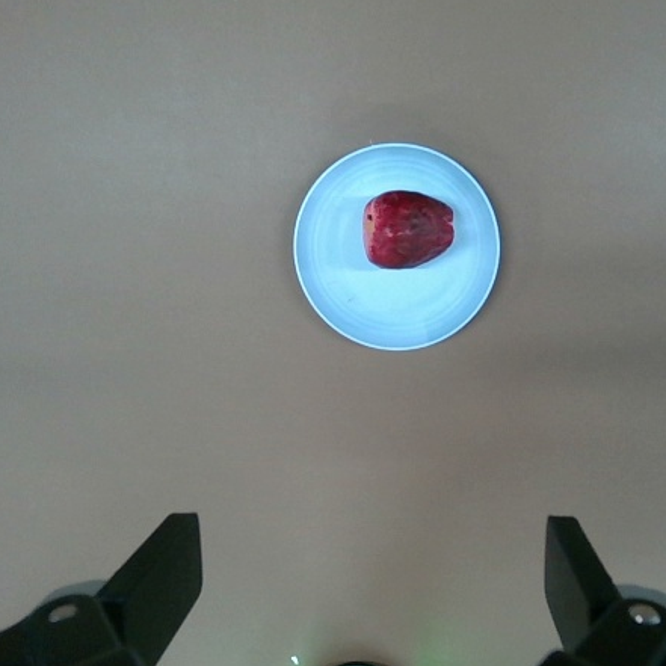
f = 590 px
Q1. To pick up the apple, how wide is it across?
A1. The apple has a width of 8.2cm.

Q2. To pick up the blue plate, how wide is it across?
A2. The blue plate has a width of 20.1cm.

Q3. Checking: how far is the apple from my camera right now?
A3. The apple has a depth from the camera of 50.8cm.

